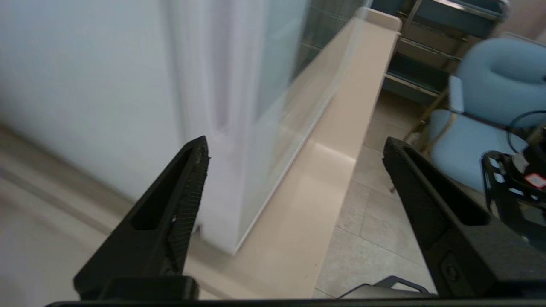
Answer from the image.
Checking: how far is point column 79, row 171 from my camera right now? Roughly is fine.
It's about 34 cm away.
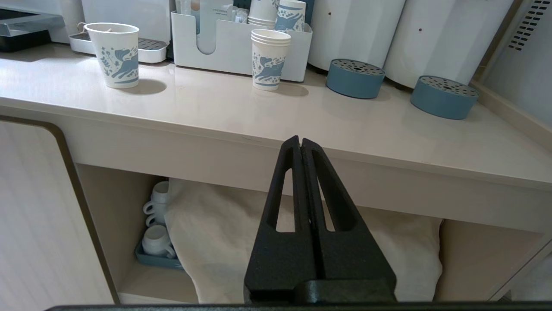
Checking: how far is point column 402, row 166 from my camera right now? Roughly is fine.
It's about 41 cm away.
